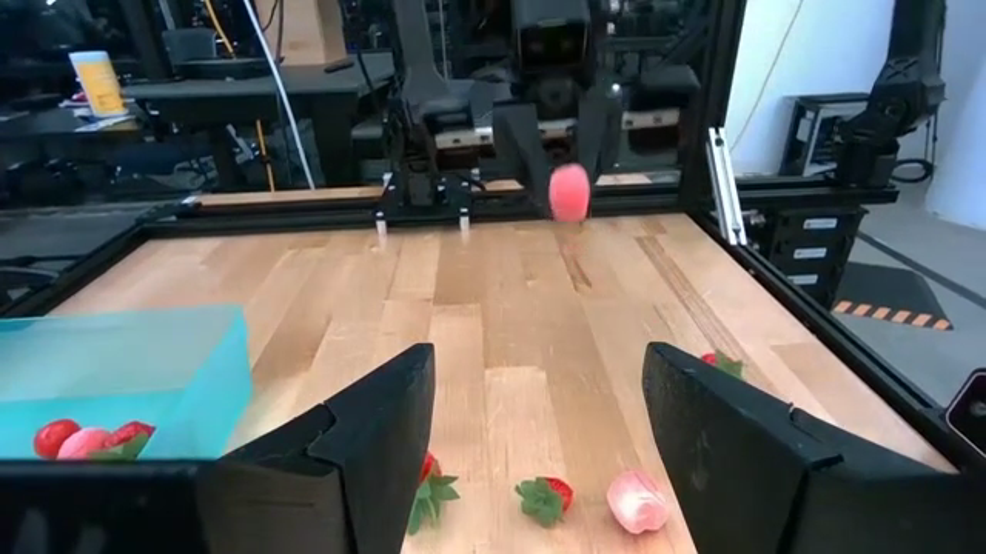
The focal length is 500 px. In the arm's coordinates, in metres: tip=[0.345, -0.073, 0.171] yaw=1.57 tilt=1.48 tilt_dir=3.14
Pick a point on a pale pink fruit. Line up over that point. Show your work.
Pale pink fruit: pixel (638, 502)
Spot straight below the gripper: below the picture
Gap right in the picture ≈ 0.060 m
Gap up in the picture ≈ 0.091 m
Picture right, in the arm's axes = (cos(yaw), sin(yaw)) = (cos(1.57), sin(1.57)) = (0.001, 1.000)
Picture up, in the arm's axes = (-sin(yaw), cos(yaw)) = (-1.000, 0.001)
Move = gap right × picture right + gap up × picture up = 0.060 × (0.001, 1.000) + 0.091 × (-1.000, 0.001) = (-0.091, 0.060) m
Target = tip + move = (0.345, -0.073) + (-0.091, 0.060) = (0.254, -0.013) m
Length of the move = √((-0.091)² + 0.060²) = 0.109 m
Already lined up (within 0.02 m)? 0.109 ≥ 0.02, so no
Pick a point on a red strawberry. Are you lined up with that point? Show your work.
Red strawberry: pixel (546, 493)
Spot straight below the gripper: below the picture
Gap right in the picture ≈ 0.013 m
Gap up in the picture ≈ 0.101 m
Picture right, in the arm's axes = (cos(yaw), sin(yaw)) = (cos(1.57), sin(1.57)) = (0.001, 1.000)
Picture up, in the arm's axes = (-sin(yaw), cos(yaw)) = (-1.000, 0.001)
Move = gap right × picture right + gap up × picture up = 0.013 × (0.001, 1.000) + 0.101 × (-1.000, 0.001) = (-0.101, 0.013) m
Target = tip + move = (0.345, -0.073) + (-0.101, 0.013) = (0.244, -0.060) m
Length of the move = √((-0.101)² + 0.013²) = 0.102 m
Lined up (within 0.02 m)? 0.102 ≥ 0.02, so no
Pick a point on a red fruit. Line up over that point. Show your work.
Red fruit: pixel (59, 430)
Spot straight below the gripper: below the picture
Gap right in the picture ≈ -0.294 m
Gap up in the picture ≈ 0.154 m
Picture right, in the arm's axes = (cos(yaw), sin(yaw)) = (cos(1.57), sin(1.57)) = (0.001, 1.000)
Picture up, in the arm's axes = (-sin(yaw), cos(yaw)) = (-1.000, 0.001)
Move = gap right × picture right + gap up × picture up = -0.294 × (0.001, 1.000) + 0.154 × (-1.000, 0.001) = (-0.154, -0.294) m
Target = tip + move = (0.345, -0.073) + (-0.154, -0.294) = (0.191, -0.367) m
Length of the move = √((-0.154)² + (-0.294)²) = 0.332 m
Already lined up (within 0.02 m)? 0.332 ≥ 0.02, so no
